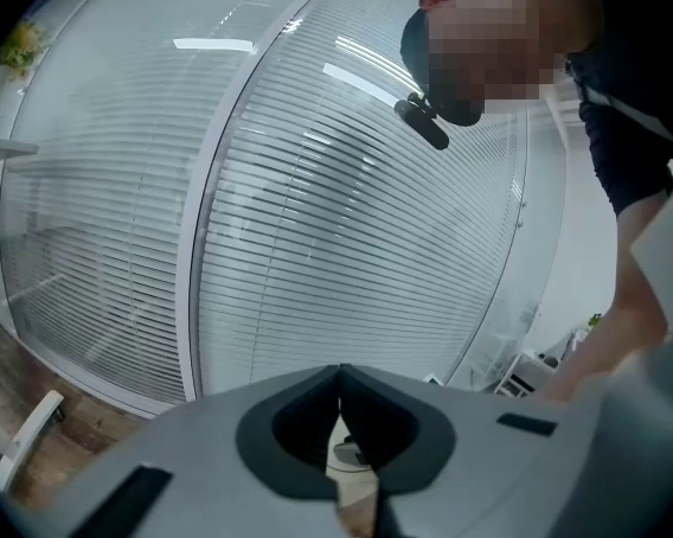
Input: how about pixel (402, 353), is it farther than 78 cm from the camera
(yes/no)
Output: no
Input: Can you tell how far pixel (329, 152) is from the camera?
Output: 29.8 cm
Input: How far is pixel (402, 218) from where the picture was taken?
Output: 38.1 cm
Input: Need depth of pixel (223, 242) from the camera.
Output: 29.4 cm
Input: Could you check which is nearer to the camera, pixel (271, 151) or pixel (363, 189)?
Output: pixel (271, 151)
